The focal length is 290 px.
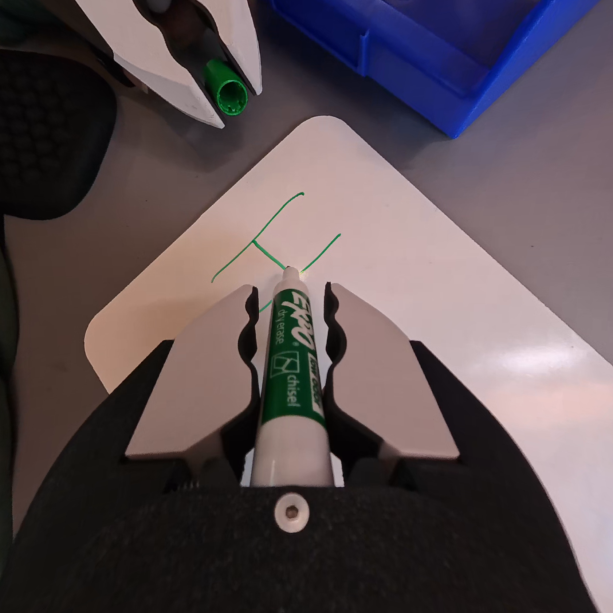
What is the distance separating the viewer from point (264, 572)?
0.043 meters

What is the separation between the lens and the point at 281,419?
7.0cm

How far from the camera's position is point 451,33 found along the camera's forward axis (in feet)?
0.604

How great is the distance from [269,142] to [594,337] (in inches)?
8.42

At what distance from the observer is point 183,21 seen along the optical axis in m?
0.176

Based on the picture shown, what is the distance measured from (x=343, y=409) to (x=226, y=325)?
49 millimetres

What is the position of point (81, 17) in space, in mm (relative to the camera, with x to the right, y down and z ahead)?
(-105, -134, 130)

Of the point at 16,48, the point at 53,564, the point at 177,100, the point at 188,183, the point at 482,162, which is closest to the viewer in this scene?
the point at 53,564

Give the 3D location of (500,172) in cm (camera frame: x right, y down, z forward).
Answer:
(10.7, -7.5, 17.1)

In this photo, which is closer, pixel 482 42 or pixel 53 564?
pixel 53 564

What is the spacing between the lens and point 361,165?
0.183m

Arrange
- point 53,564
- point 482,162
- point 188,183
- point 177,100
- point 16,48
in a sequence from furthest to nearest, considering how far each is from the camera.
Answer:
point 16,48
point 188,183
point 482,162
point 177,100
point 53,564

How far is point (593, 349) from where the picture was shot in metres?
0.153

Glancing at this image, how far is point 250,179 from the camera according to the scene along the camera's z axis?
19.3cm

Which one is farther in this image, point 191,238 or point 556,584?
point 191,238

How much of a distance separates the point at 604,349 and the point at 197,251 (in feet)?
0.756

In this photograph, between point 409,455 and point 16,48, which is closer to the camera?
point 409,455

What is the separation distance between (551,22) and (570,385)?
155 mm

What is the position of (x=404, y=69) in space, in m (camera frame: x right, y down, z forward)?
(0.046, -0.112, 0.142)

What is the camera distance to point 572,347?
15.4cm

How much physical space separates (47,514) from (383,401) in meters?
0.071

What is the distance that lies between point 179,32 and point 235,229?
0.126m

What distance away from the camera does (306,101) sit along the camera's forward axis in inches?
7.68
